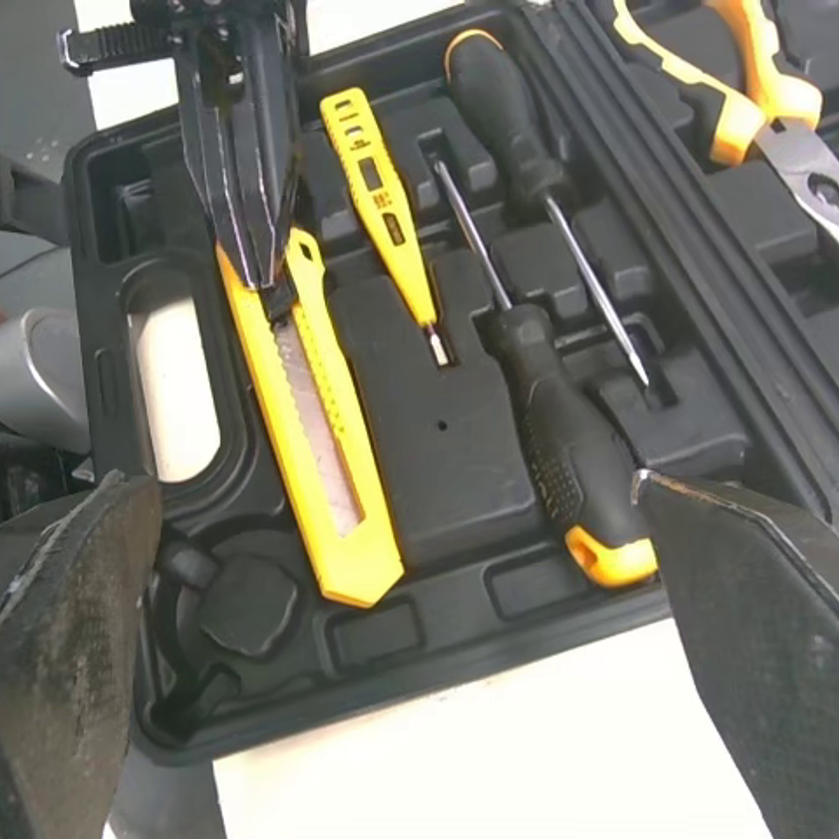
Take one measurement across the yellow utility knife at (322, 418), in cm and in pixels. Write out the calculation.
Real span ≈ 2.7 cm
Edges: (270, 433), (360, 409)
Apparent span = √((360 - 270)² + (433 - 409)²) = 93 px
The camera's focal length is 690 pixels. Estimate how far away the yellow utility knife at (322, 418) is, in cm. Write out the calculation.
Distance from the camera = focal length · real span / apparent span = 690 · 2.7 / 93 = 20.0 cm
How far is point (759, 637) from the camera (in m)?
0.071
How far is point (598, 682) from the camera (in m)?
0.177
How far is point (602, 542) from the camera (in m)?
0.177
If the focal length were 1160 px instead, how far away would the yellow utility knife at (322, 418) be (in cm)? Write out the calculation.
Distance from the camera = focal length · real span / apparent span = 1160 · 2.7 / 93 = 33.7 cm
